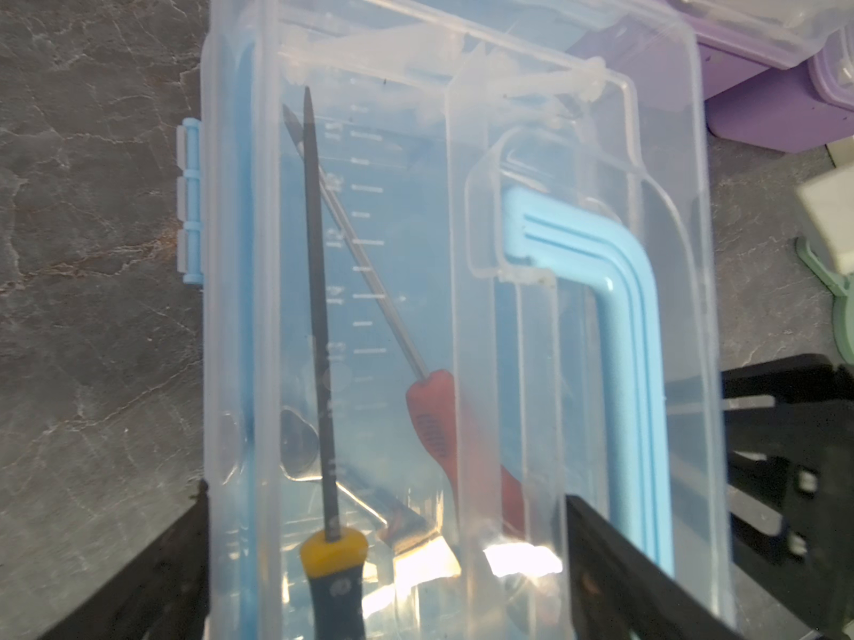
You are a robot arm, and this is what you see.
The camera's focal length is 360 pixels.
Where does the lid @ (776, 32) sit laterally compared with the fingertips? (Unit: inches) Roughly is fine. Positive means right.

9

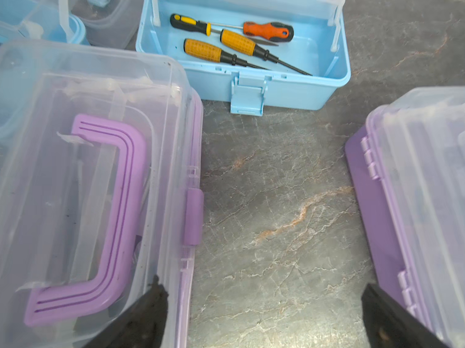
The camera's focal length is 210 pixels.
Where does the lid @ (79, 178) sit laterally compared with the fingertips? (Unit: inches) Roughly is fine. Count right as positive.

-5

